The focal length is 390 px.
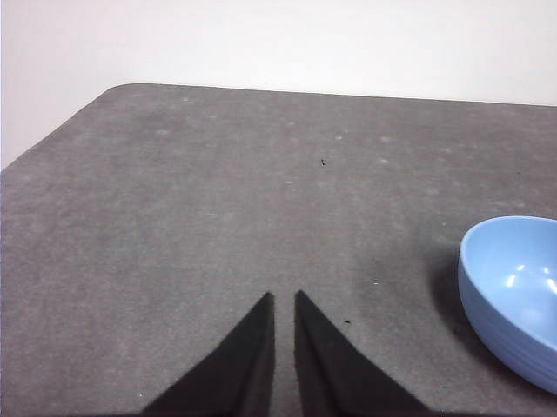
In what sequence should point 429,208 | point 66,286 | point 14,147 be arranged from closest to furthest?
point 66,286 < point 429,208 < point 14,147

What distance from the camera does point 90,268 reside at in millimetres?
299

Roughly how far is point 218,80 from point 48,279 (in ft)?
1.623

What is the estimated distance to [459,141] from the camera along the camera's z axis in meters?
0.554

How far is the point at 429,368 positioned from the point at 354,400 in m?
0.199

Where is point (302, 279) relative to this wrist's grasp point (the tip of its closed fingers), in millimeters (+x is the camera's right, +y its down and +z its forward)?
(12, 24, 179)

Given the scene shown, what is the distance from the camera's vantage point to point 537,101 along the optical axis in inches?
28.24

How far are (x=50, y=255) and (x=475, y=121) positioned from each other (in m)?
0.605

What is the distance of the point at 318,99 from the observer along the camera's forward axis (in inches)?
26.82

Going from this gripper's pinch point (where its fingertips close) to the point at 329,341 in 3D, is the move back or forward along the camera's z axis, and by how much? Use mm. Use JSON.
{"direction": "back", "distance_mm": 34}

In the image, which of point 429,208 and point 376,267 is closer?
point 376,267

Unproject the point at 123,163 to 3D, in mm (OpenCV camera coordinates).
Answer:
(-182, -51, 445)

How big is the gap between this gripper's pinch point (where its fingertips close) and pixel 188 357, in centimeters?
14.4

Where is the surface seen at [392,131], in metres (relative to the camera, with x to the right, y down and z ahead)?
(0.155, -0.112, 0.573)

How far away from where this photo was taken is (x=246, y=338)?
0.092m

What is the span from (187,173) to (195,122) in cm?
15.4

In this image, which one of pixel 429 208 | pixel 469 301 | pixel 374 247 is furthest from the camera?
pixel 429 208

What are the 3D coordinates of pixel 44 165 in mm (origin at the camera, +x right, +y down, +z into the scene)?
(-261, -47, 432)

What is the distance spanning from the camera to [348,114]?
0.625 m

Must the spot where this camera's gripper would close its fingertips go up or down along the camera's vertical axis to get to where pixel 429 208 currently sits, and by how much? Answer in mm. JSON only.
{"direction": "up", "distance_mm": 31}

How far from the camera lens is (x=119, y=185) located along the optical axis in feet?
1.331

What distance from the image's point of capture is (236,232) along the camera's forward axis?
34.8 centimetres

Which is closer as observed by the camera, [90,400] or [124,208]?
[90,400]

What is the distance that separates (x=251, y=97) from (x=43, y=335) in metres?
0.510

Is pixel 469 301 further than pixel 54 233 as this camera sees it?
No

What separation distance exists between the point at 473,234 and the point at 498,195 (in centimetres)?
19.1

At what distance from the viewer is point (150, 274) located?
297mm
